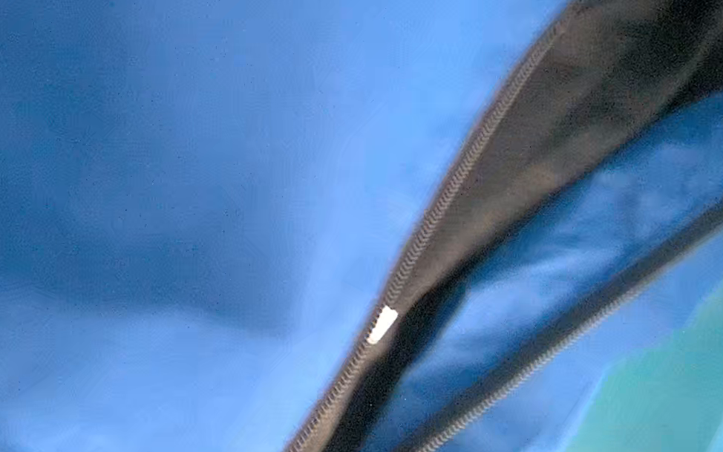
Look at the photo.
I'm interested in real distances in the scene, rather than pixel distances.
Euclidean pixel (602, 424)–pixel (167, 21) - 42.8cm.
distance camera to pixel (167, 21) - 8.8cm.
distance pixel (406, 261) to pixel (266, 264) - 5.8cm.
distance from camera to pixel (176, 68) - 9.2cm.
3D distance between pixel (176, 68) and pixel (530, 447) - 15.4cm.
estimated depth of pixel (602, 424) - 42.4cm.
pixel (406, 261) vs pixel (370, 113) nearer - Pixel (370, 113).
